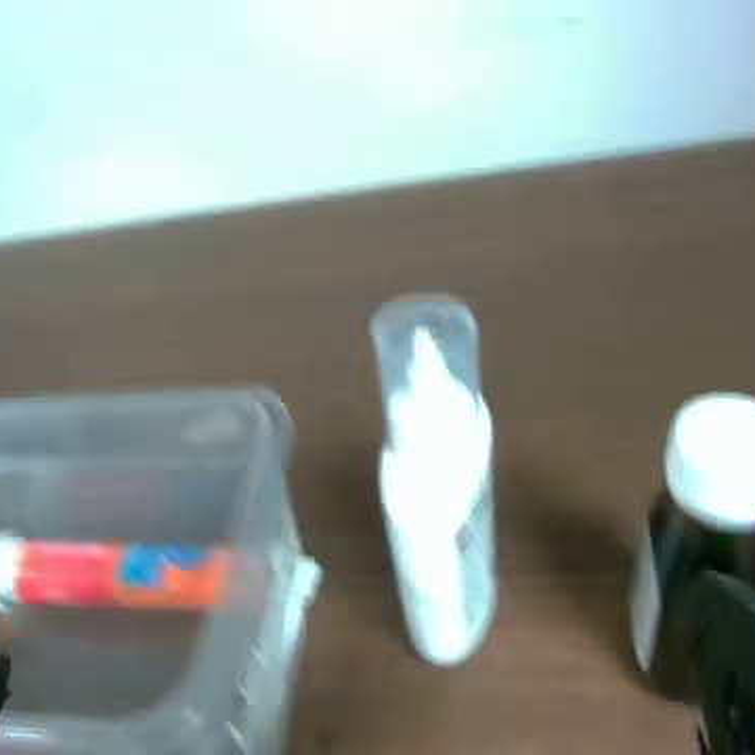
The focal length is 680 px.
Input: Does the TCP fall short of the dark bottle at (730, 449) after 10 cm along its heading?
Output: No
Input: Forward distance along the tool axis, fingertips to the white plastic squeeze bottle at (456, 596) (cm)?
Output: 11.0 cm more.
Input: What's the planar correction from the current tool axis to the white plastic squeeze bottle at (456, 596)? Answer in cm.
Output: Go 5.0 cm right and 9.6 cm down.
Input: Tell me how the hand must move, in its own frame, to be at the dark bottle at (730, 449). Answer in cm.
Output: Shift 11.1 cm right, 2.1 cm down and 8.4 cm forward.
